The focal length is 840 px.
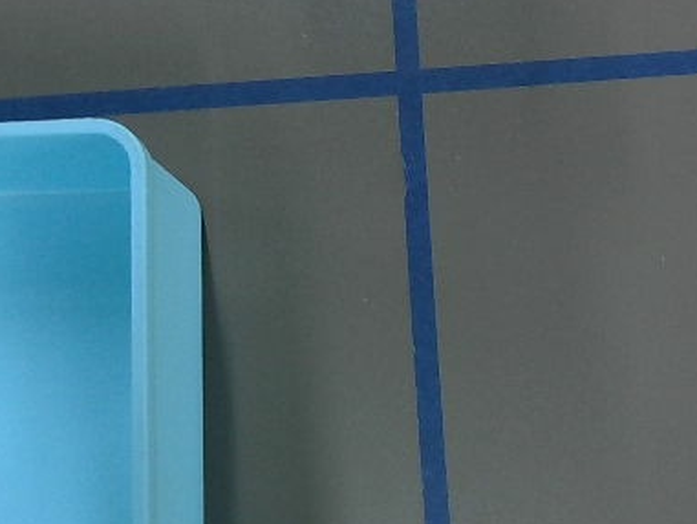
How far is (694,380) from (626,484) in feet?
0.169

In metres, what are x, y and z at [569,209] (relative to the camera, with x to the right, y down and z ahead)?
(0.093, -0.022, 0.348)

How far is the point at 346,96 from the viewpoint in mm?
355

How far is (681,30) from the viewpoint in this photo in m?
0.345

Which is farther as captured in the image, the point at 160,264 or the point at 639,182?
the point at 639,182

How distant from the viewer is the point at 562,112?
1.144 feet

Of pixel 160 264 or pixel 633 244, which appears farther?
pixel 633 244

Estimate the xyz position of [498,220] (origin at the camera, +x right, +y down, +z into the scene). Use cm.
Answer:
(6.3, -1.7, 35.0)

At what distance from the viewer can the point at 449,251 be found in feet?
1.154

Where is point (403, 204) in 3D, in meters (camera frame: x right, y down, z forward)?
(0.023, -0.024, 0.353)

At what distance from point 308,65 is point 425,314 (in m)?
0.116

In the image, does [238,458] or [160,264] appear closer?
[160,264]

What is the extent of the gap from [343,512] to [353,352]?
6.5 centimetres

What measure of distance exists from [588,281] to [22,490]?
0.248 metres

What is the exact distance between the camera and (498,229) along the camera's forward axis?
1.150ft

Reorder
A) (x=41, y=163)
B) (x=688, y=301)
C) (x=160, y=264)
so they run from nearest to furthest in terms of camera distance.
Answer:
(x=160, y=264) → (x=41, y=163) → (x=688, y=301)

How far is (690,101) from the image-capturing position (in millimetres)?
345

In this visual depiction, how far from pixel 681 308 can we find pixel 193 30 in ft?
0.777

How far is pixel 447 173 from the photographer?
0.352m

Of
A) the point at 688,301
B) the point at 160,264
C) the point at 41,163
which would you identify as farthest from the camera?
the point at 688,301

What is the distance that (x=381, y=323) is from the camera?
1.160 ft

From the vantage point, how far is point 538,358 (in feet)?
1.145

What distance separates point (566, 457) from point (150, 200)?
0.200m
